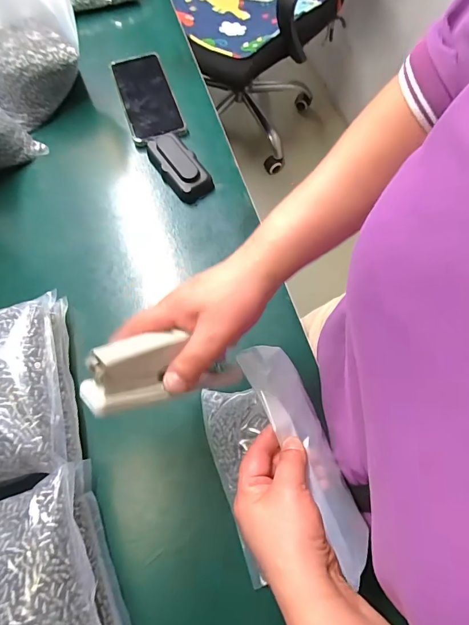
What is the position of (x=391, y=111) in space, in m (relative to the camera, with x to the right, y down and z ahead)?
(0.107, -0.138, 0.272)

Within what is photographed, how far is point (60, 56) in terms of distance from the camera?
1.761 ft

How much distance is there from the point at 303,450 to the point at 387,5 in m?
1.24

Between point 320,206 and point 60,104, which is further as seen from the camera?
point 60,104

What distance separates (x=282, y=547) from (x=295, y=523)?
0.02 m

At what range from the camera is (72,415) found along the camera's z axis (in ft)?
1.35

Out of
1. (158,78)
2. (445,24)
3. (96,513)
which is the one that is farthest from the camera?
(158,78)

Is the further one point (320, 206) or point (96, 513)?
point (96, 513)

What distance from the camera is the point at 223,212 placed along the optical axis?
1.737ft

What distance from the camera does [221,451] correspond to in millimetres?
365

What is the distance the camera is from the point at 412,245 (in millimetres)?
168

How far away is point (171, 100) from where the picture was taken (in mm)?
590

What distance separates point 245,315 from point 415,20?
122.8 centimetres

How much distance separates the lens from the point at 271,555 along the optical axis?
0.25 meters

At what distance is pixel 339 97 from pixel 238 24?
0.67 m

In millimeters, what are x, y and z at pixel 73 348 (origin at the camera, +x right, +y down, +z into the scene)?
(-183, 41, 450)

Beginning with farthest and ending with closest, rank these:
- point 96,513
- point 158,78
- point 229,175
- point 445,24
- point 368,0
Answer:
1. point 368,0
2. point 158,78
3. point 229,175
4. point 96,513
5. point 445,24

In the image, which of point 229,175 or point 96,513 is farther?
point 229,175

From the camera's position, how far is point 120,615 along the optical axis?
0.36 meters

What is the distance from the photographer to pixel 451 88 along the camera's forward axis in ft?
0.80

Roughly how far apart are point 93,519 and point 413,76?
45.2 cm

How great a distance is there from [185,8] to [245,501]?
4.339 feet

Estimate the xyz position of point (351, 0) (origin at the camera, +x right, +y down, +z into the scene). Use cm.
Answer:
(30.8, -82.1, 104.0)
